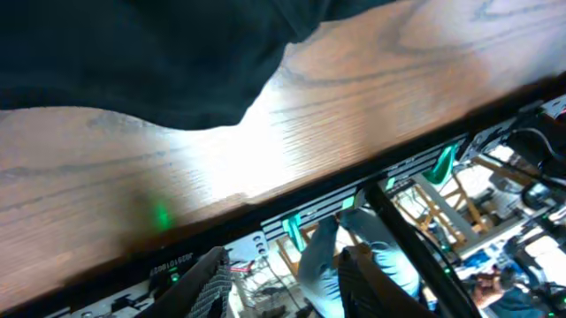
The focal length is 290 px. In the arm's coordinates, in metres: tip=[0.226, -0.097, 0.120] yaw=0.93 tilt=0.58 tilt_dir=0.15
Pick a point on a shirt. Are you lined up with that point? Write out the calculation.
Shirt: at (133, 62)
Where the gripper would land: (195, 69)
Gap right in the picture ≈ -0.030 m
Gap up in the picture ≈ 0.012 m
Picture right, in the arm's axes = (cos(yaw), sin(yaw)) = (cos(0.93), sin(0.93)) = (0.598, 0.802)
Picture up, in the arm's axes = (-sin(yaw), cos(yaw)) = (-0.802, 0.598)
Move = gap right × picture right + gap up × picture up = -0.030 × (0.598, 0.802) + 0.012 × (-0.802, 0.598) = (-0.028, -0.017) m
New position = tip + move = (0.226, -0.097) + (-0.028, -0.017) = (0.198, -0.114) m
Distance to move = √((-0.028)² + (-0.017)²) = 0.033 m
Lined up (within 0.02 m)? 0.033 ≥ 0.02, so no
